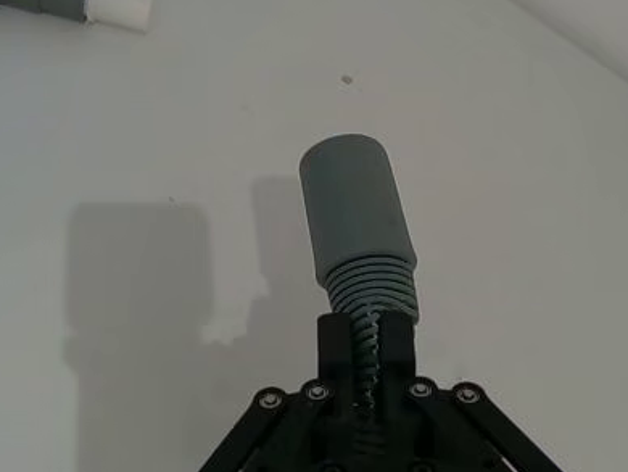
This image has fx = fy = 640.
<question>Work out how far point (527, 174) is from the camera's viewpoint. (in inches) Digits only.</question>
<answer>13.4</answer>
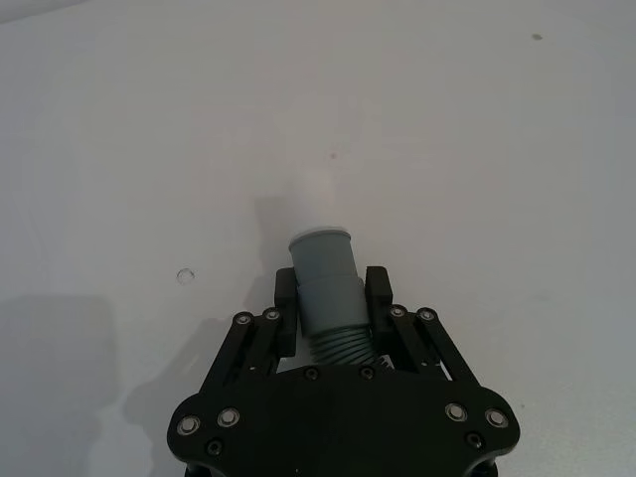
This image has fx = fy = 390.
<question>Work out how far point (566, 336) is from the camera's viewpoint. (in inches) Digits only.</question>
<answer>6.6</answer>
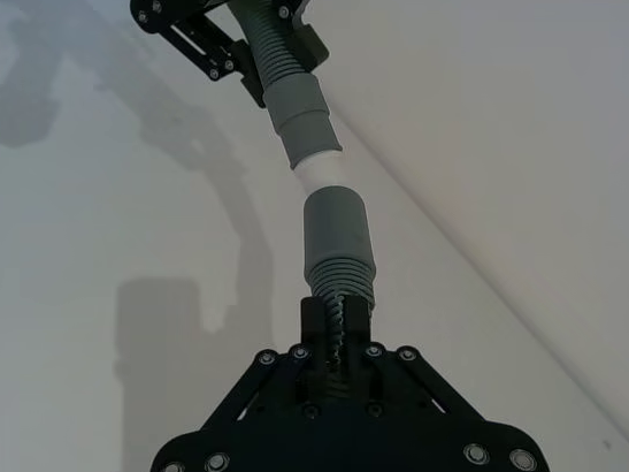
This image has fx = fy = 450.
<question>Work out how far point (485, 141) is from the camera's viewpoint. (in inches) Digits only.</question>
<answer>18.5</answer>
